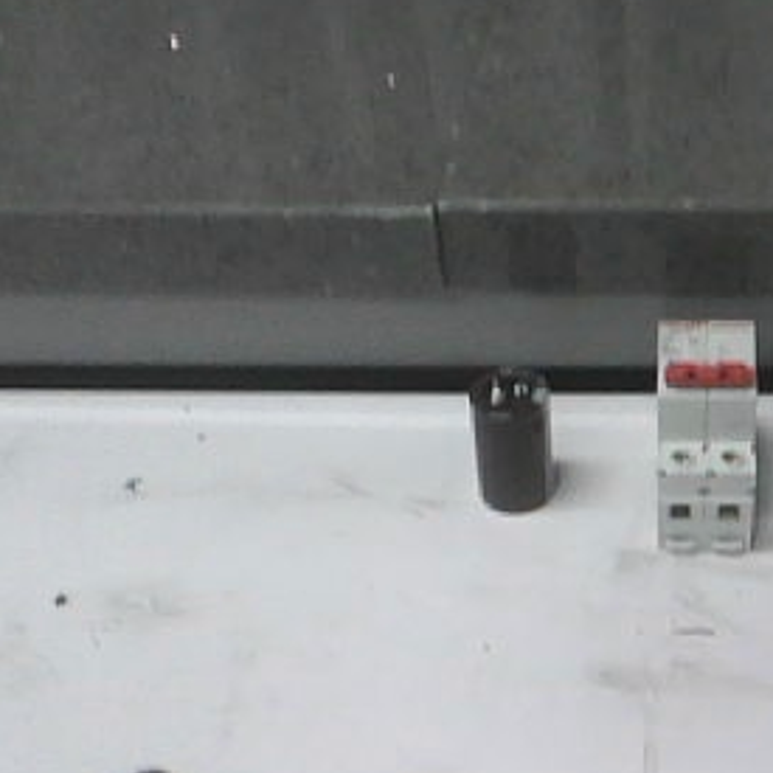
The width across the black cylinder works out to 27 mm.
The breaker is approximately 34 mm in width.
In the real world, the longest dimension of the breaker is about 83 mm.
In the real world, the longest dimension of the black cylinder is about 55 mm.
